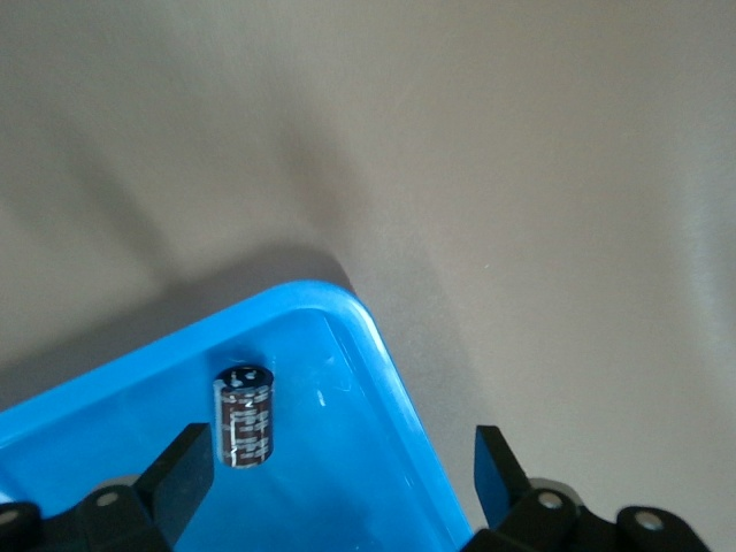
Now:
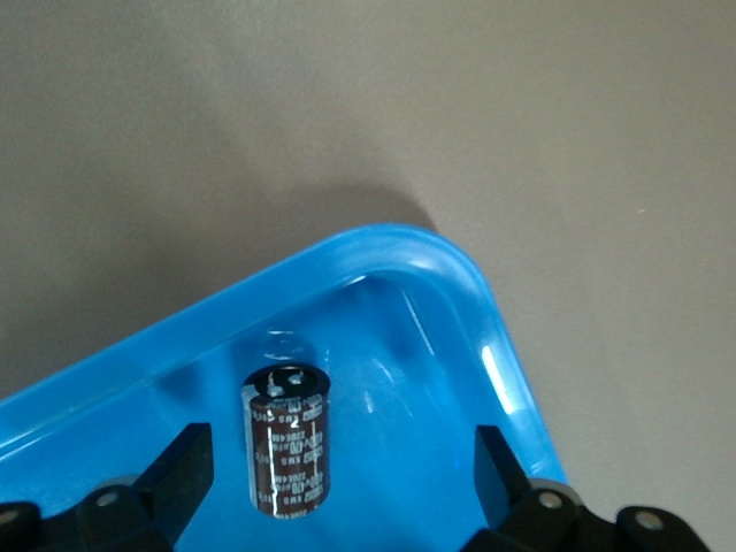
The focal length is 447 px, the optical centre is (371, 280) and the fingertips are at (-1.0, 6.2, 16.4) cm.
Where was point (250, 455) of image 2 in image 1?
[219, 426]
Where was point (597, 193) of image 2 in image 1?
[456, 255]
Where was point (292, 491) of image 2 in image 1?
[247, 449]
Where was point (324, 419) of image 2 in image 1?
[269, 401]
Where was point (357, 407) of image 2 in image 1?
[294, 395]
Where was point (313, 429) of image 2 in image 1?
[261, 408]
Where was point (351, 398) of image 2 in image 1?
[289, 388]
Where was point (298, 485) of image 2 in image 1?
[251, 445]
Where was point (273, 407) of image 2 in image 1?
[234, 394]
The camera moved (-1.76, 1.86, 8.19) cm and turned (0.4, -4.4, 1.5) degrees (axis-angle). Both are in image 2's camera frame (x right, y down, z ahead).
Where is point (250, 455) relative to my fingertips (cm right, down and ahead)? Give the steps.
In image 1: (219, 426)
Lens distortion: small
With the camera's turn undone = (219, 426) rotated by (-0.4, 4.4, -1.5) degrees = (260, 430)
Shift in y = 430 − 455 = -25 px
Pixels from centre = 430 − 280 = 150 px
Depth = (focal length × move down − pixels from centre × move ahead) / shift = (447 × 1.86 − 150 × 8.19) / (-25) = (831.42 − 1228.5) / (-25) = -397.08 / (-25) = 15.9 cm
Right of the camera = (x − centre x) × depth / focal length = (250 − 371) × 15.9 / 447 = -4.3 cm
Down from the camera = (y − centre y) × depth / focal length = (455 − 280) × 15.9 / 447 = 6.2 cm
Offset = (right, down, depth) − fingertips = (-4.3, 6.2, 15.9) − (-1.0, 6.2, 16.4) = (-3.3, 0.0, -0.5) cm
If I closed now, would that point be between the fingertips? maybe
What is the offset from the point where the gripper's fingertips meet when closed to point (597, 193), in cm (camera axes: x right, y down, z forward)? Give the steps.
In image 1: (456, 255)
Lens distortion: small
With the camera's turn undone = (456, 255) rotated by (-0.4, 4.4, -1.5) degrees = (491, 255)
Shift in x = 491 − 597 = -106 px
Pixels from centre = 491 − 371 = 120 px
Depth = (focal length × move right − pixels from centre × move ahead) / shift = (447 × (-1.76) − 120 × 8.19) / (-106) = (-786.72 − 982.8) / (-106) = -1769.52 / (-106) = 16.7 cm
Right of the camera = (x − centre x) × depth / focal length = (597 − 371) × 16.7 / 447 = 8.4 cm
Down from the camera = (y − centre y) × depth / focal length = (193 − 280) × 16.7 / 447 = -3.3 cm
Offset = (right, down, depth) − fingertips = (8.4, -3.3, 16.7) − (-1.0, 6.2, 16.4) = (9.4, -9.5, 0.3) cm
If I closed now, would that point be between the fingertips? no
